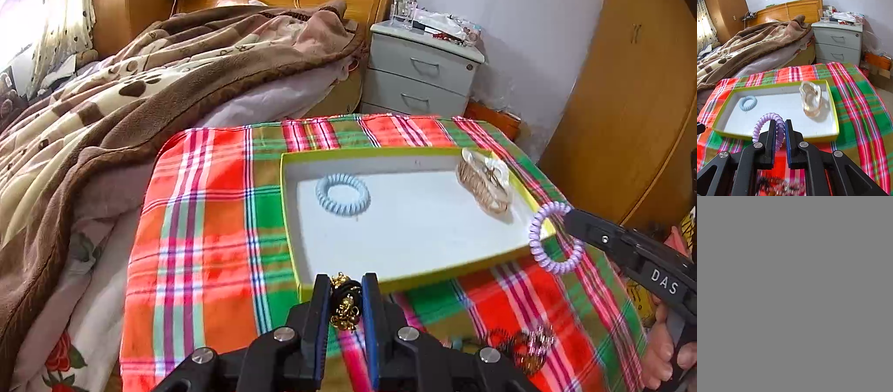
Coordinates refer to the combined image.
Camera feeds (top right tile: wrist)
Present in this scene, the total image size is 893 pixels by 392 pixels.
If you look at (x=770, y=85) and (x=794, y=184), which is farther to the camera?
(x=770, y=85)

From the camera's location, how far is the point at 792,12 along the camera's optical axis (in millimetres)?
1077

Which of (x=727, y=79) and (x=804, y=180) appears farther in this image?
(x=727, y=79)

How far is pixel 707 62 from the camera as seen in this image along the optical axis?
0.785 m

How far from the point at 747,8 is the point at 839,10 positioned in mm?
1657

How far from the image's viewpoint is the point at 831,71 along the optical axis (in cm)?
34.9

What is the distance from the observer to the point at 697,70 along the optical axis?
0.760m

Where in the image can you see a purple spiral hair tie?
(762, 123)

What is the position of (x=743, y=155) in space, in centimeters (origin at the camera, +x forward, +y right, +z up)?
(6.1, -3.3, -3.8)

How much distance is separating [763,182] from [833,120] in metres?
0.175

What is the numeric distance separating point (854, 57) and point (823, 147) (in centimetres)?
77.5

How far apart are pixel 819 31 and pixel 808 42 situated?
15.1cm

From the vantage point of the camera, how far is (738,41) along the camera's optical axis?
3.488 feet

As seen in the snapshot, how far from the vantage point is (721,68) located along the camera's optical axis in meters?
0.499

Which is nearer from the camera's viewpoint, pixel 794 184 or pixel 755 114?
pixel 794 184

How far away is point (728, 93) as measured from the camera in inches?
13.48

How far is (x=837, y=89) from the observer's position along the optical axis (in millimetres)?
291

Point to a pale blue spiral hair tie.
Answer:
(748, 103)

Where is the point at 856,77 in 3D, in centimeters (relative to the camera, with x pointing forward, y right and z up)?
(31.5, 20.0, 6.4)
